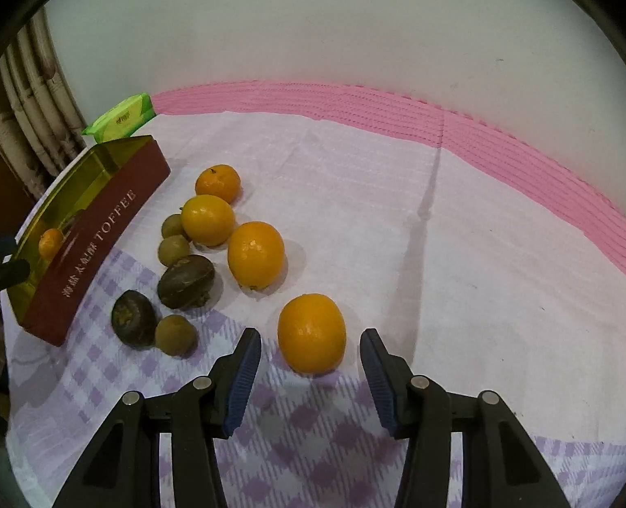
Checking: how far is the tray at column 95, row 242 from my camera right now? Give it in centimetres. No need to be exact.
17 centimetres
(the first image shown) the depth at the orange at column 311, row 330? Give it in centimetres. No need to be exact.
11 centimetres
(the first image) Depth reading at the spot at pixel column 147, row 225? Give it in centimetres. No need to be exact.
19 centimetres
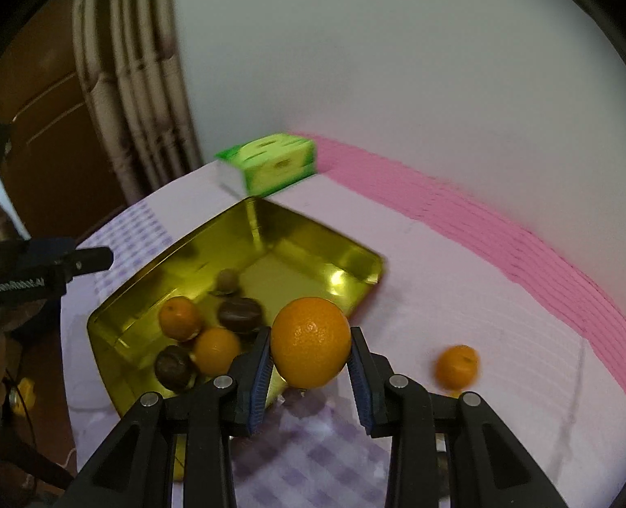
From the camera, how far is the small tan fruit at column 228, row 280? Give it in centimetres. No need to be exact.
23 centimetres
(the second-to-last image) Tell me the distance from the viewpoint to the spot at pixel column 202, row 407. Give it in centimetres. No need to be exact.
6 centimetres
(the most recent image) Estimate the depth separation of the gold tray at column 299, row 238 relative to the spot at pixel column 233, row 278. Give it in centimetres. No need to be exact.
4 centimetres
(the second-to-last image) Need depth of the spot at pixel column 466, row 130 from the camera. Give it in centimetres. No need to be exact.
27 centimetres
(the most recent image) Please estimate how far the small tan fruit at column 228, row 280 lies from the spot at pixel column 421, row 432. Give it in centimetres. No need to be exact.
21 centimetres
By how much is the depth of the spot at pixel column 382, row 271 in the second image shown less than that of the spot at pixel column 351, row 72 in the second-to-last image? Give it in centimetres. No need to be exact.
13 centimetres
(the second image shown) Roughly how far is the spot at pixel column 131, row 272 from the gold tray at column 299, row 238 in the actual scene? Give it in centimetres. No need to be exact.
22 centimetres
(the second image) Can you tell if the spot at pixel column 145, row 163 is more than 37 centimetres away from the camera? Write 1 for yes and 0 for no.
1
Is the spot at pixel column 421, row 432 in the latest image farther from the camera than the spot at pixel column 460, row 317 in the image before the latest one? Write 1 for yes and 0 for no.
0
